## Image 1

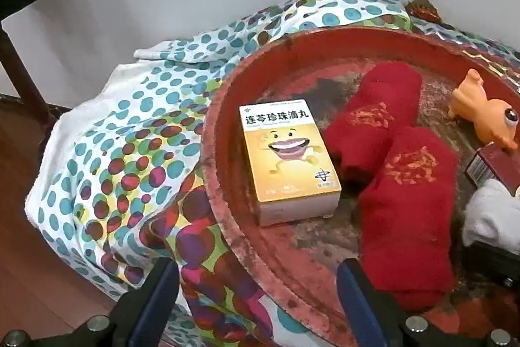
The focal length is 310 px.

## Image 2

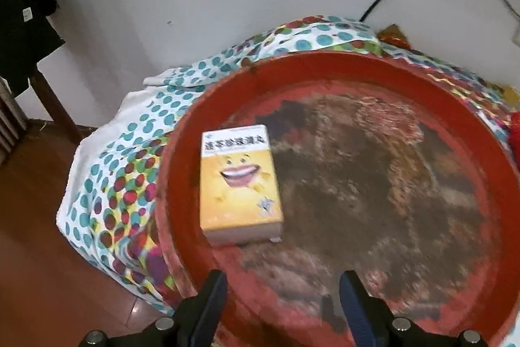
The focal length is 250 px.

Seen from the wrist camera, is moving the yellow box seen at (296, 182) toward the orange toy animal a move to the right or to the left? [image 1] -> right
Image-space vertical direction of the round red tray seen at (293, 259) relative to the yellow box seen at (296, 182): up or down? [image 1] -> down
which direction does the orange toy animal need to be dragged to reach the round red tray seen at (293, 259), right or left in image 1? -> left
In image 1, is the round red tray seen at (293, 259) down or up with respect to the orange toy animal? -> down
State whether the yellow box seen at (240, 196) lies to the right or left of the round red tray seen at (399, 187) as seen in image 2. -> left
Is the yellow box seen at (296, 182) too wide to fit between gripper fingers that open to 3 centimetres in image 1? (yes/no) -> yes
